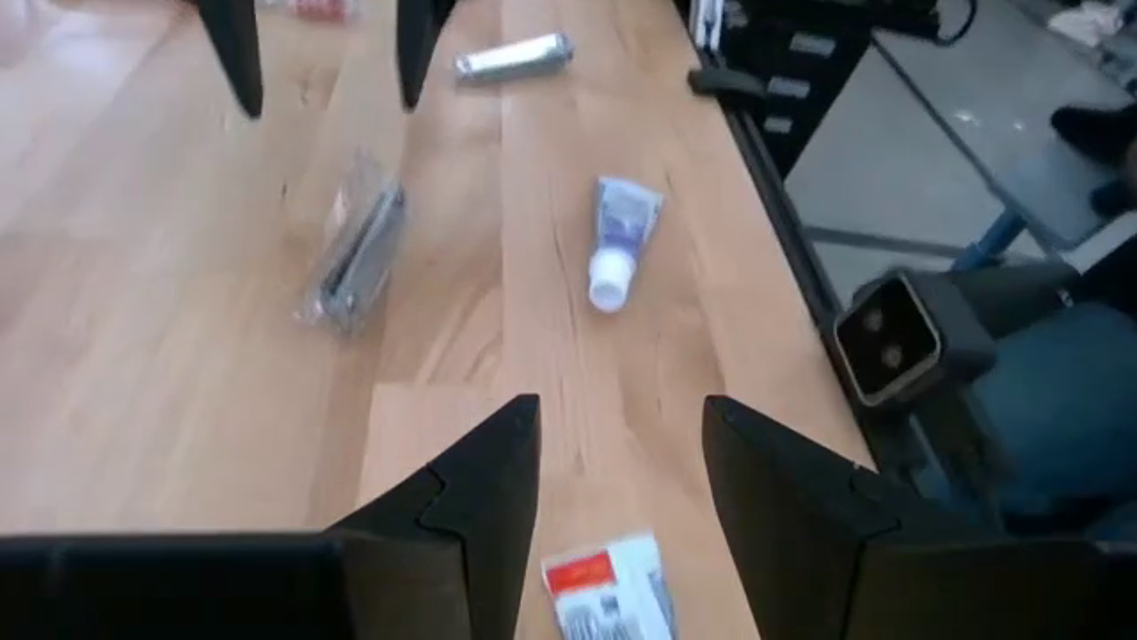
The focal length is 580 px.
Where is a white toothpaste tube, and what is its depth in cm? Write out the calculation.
Position in the image: (606, 584)
Endpoints: (556, 610), (665, 584)
Size in the image = sqrt((665 - 556)^2 + (610 - 584)^2) = 112 px
Actual size ≈ 3.4 cm
Distance = focal length * actual size / size in the image = 580 * 3.4 / 112 = 17.6 cm
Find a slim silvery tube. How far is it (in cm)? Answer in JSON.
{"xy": [535, 56], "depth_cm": 35.6}
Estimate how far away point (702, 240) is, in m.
0.297
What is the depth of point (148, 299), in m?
0.207
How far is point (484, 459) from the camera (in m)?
0.078
